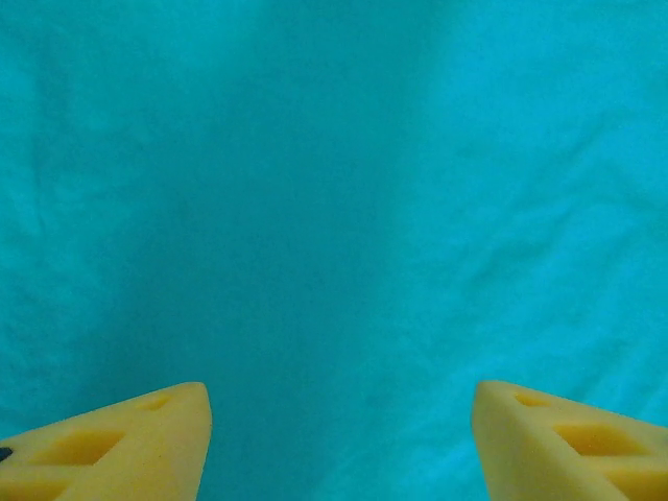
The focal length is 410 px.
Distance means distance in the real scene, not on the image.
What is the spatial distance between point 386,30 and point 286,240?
118 mm

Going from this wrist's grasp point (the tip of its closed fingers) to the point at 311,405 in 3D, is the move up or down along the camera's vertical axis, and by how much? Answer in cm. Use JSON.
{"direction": "down", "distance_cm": 2.7}

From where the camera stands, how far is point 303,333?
0.540 ft

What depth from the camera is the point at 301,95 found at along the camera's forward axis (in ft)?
0.578

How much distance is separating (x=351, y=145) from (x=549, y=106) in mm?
146

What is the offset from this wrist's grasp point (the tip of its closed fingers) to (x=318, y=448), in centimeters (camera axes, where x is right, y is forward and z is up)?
(-0.8, 6.9, -4.4)

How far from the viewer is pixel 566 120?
0.835 feet

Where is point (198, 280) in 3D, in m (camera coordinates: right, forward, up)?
(-0.050, 0.150, -0.011)

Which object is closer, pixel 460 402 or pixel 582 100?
pixel 460 402

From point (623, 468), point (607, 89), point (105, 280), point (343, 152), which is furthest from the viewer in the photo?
point (607, 89)

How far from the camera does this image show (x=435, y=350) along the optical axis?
19.1 centimetres

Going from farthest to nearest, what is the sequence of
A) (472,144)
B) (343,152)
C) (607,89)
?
(607,89)
(472,144)
(343,152)

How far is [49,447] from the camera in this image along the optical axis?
0.065m

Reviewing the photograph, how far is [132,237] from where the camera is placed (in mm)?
142

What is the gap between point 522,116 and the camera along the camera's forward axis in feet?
0.778

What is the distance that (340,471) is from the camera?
6.49 inches

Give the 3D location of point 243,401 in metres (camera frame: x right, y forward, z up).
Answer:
(-0.034, 0.152, -0.056)

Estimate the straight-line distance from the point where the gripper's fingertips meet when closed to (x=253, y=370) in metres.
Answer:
0.070

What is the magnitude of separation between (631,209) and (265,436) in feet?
0.902

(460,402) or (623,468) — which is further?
(460,402)

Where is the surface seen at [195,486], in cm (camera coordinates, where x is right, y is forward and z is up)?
(-3.0, 8.7, -5.1)

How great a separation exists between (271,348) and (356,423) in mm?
49

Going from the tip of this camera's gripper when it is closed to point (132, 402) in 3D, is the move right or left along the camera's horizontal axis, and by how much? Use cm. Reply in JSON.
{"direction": "left", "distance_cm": 4.2}

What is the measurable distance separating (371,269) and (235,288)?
0.197 feet

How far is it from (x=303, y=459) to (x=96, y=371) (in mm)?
82

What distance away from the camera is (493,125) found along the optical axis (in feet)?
0.741
